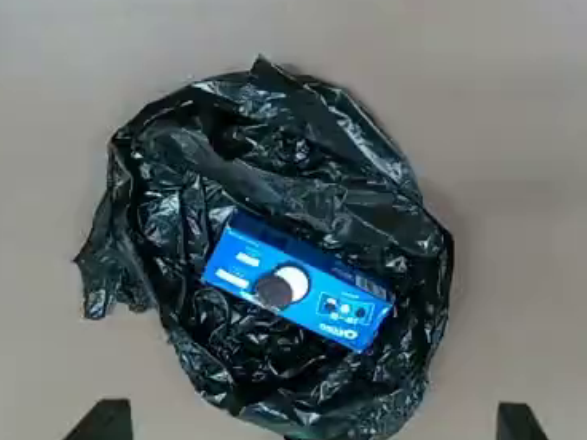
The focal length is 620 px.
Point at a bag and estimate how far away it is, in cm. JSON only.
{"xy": [284, 139], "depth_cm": 52.0}
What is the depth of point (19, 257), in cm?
63.1
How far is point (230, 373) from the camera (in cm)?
64.2
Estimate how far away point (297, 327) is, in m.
0.65
